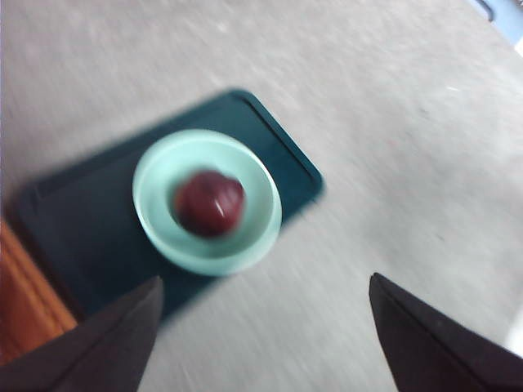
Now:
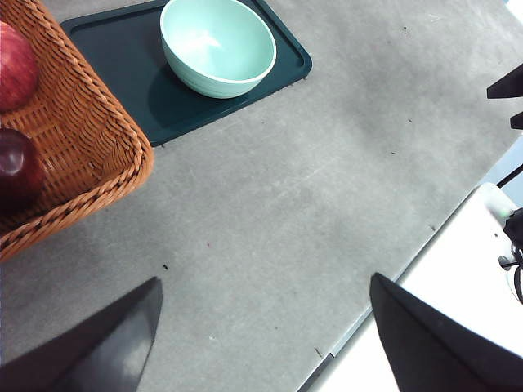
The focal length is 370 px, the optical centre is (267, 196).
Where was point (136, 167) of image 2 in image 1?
out of view
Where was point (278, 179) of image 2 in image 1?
[293, 360]
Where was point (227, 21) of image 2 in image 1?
[224, 161]
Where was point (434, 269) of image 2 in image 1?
out of view
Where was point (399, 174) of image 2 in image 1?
hidden
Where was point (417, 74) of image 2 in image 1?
[443, 171]
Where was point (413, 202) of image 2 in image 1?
hidden
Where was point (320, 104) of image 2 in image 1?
[337, 236]
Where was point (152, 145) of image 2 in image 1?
hidden
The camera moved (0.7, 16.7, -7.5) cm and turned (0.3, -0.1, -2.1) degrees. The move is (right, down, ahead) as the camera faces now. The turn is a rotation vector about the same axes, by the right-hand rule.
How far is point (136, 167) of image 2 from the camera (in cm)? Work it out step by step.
In image 1: out of view, so can't triangulate
Depth by eye ≈ 28.4 cm
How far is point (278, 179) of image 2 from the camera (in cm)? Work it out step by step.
In image 1: (293, 360)
Lens distortion: small
Without the rotation = (293, 360) rotated by (-0.3, 0.1, 2.1) degrees = (288, 363)
Shift in y = 363 − 179 = 184 px
Pixels from centre = 363 − 196 = 167 px
Depth = (focal length × move down − pixels from centre × move ahead) ÷ shift = (370 × 16.7 − 167 × (-7.5)) ÷ 184 = (6179 − (-1252.5)) ÷ 184 = 7431.5 ÷ 184 = 40.4 cm
